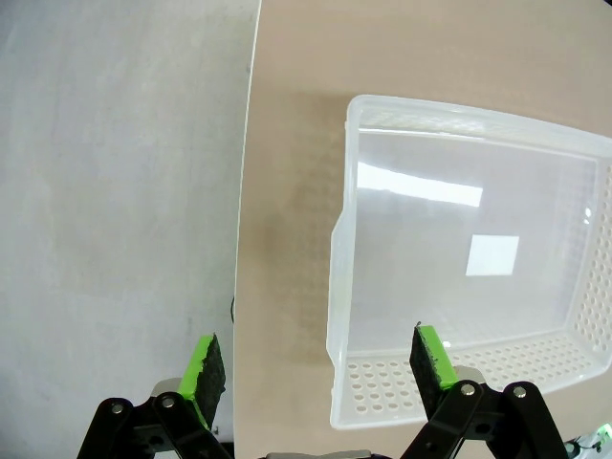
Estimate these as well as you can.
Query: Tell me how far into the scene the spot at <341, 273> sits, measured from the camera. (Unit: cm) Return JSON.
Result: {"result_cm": 18.6}
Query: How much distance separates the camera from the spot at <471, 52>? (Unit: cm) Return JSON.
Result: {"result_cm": 22.1}
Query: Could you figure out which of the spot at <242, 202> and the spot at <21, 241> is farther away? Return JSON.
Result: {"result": "spot at <21, 241>"}
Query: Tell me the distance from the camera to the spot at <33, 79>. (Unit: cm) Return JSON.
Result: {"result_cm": 95.5}
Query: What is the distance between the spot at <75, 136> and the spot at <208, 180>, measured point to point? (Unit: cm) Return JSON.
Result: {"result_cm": 55.7}
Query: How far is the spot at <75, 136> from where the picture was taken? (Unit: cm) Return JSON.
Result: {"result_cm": 103.1}
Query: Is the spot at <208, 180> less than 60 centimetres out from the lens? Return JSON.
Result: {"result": false}
